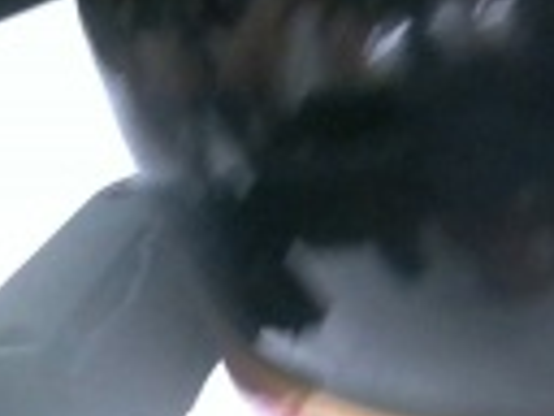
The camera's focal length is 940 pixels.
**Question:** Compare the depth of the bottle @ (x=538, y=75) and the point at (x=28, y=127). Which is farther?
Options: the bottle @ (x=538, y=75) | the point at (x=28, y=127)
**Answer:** the point at (x=28, y=127)

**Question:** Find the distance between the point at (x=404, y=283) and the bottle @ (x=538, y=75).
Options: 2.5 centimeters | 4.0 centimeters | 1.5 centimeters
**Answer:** 1.5 centimeters

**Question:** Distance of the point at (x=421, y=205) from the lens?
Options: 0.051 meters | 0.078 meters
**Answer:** 0.051 meters

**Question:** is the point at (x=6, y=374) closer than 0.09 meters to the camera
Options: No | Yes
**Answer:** Yes

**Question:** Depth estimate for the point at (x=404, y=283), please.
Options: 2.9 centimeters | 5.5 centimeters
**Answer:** 5.5 centimeters

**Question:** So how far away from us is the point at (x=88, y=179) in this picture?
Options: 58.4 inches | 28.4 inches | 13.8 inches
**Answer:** 13.8 inches

